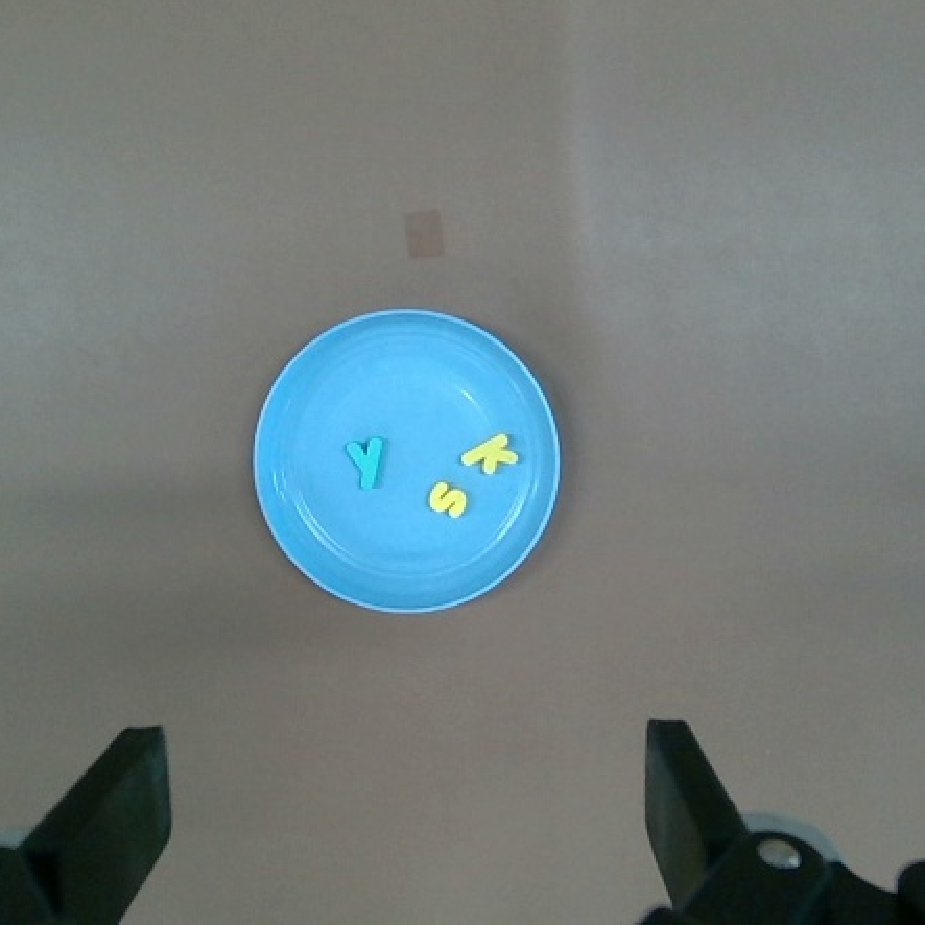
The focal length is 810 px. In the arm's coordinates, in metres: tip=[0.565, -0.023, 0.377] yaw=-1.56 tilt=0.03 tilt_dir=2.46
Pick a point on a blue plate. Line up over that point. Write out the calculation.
Blue plate: pixel (330, 529)
Spot straight below the gripper: (457, 464)
Gap right in the image ≈ -0.085 m
Gap up in the image ≈ -0.041 m
Image right, in the arm's axes = (cos(yaw), sin(yaw)) = (cos(-1.56), sin(-1.56)) = (0.011, -1.000)
Image up, in the arm's axes = (-sin(yaw), cos(yaw)) = (1.000, 0.011)
Move = gap right · image right + gap up · image up = -0.085 · (0.011, -1.000) + (-0.041) · (1.000, 0.011) = (-0.042, 0.085) m
Goal = tip + move = (0.565, -0.023) + (-0.042, 0.085) = (0.523, 0.062) m
Length of the move = √((-0.042)² + 0.085²) = 0.095 m
Lined up to begin with (within 0.02 m)? 0.095 ≥ 0.02, so no
